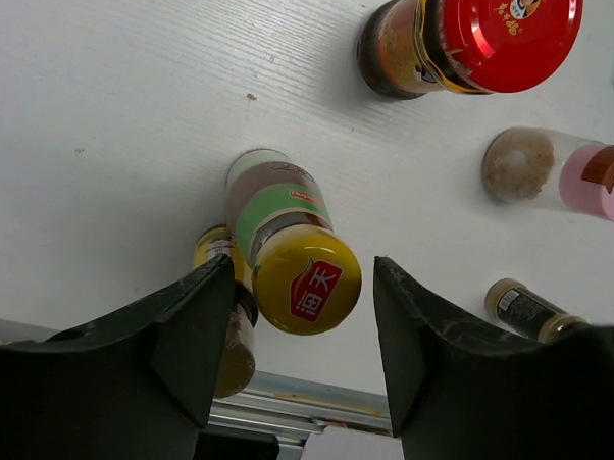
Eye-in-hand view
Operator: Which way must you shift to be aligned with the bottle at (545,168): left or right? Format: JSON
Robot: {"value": "right"}
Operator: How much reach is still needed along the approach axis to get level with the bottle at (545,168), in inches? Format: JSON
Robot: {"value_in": 5}
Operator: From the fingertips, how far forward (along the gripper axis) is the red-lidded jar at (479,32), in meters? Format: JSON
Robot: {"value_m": 0.08}
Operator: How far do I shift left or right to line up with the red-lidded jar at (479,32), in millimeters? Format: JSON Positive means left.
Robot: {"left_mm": -72}
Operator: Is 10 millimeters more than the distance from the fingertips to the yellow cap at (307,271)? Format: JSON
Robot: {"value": false}
